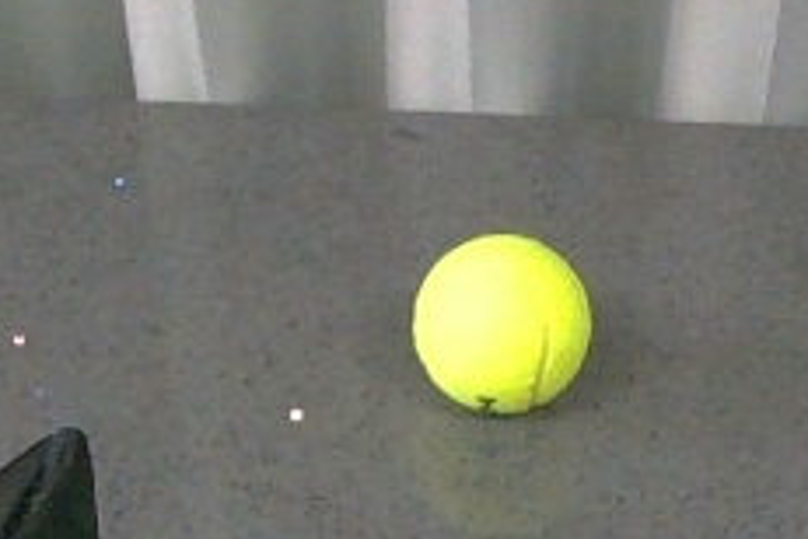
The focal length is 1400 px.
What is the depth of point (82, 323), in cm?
57.5
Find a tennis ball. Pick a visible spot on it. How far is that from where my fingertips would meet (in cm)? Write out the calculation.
Where the fingertips would meet: at (648, 494), depth: about 10.2 cm
Tennis ball: at (501, 316), depth: about 50.7 cm
Forward = object depth - fingertip depth = 50.7 - 10.2 = 40.5 cm
Right of the fingertips: about -1.8 cm
Down from the fingertips: about 2.1 cm
Total distance = sqrt(forward^2 + right^2 + down^2) = sqrt(40.5^2 + (-1.8)^2 + 2.1^2) = 40.6 cm
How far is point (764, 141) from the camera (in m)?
0.744
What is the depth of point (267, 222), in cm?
65.0
